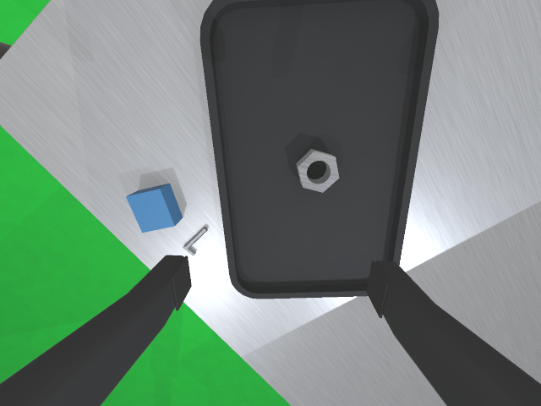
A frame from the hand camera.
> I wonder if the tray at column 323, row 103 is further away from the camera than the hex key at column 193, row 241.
No
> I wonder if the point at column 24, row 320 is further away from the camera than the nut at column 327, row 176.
Yes
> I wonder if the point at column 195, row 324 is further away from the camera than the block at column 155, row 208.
Yes
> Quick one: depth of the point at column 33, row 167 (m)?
0.890
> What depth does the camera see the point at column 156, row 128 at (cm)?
20.4
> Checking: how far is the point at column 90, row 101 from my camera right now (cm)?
19.7
